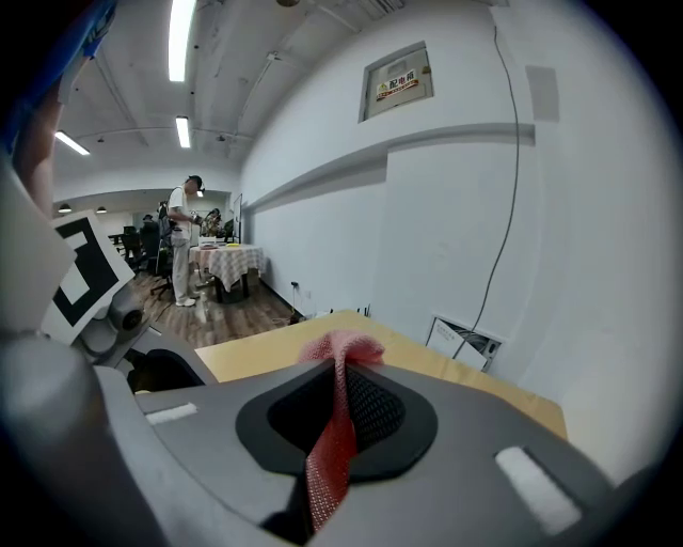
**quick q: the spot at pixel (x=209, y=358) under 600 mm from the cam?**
Yes.

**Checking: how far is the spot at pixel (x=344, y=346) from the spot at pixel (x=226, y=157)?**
5327 mm.

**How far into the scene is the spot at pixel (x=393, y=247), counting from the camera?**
758 mm.

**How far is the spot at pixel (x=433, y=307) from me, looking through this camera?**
640 mm.

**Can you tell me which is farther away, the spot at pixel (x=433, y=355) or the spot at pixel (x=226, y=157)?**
The spot at pixel (x=226, y=157).

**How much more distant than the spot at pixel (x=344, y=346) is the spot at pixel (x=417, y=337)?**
600 mm.

